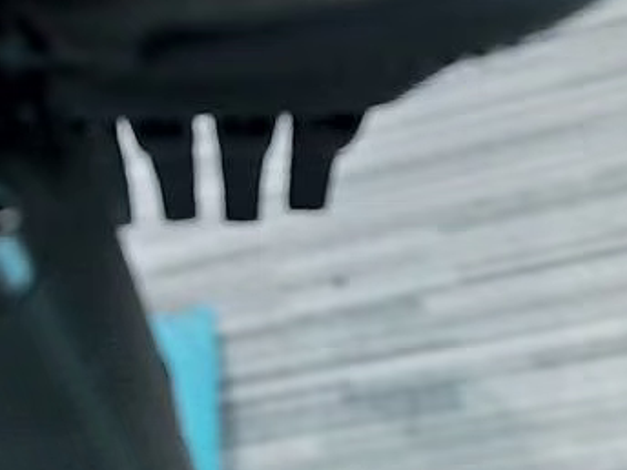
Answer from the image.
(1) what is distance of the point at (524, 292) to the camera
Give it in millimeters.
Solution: 616 millimeters or so.
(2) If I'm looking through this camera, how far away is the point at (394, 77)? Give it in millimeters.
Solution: The depth is 65 millimeters.
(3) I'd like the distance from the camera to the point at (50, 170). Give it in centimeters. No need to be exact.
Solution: The point at (50, 170) sits about 7 centimeters away.
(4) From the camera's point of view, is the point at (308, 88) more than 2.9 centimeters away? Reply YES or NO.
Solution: YES
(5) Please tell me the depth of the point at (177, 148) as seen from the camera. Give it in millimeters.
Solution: Estimated at 102 millimeters.
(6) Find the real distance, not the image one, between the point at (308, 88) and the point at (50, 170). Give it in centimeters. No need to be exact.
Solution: ~4 centimeters
